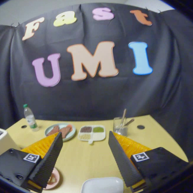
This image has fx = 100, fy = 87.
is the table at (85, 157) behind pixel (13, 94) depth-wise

No

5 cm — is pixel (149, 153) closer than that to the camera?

No

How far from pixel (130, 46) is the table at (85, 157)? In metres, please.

0.890 m

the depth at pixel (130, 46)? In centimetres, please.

64.2 cm

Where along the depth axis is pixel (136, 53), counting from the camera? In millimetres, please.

653 mm

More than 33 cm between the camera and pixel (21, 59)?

Yes

